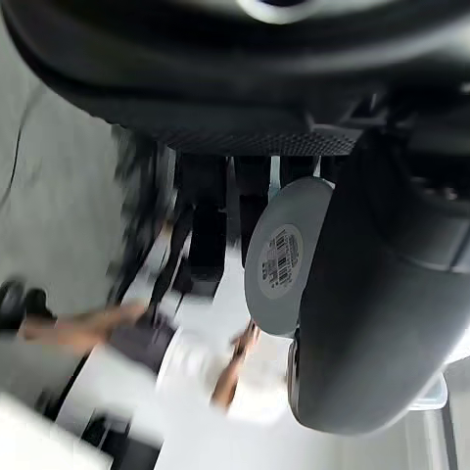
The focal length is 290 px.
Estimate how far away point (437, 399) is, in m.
0.093
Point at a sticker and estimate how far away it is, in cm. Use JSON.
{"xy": [281, 258], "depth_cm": 10.3}
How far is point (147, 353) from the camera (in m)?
1.303
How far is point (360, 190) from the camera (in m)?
0.049
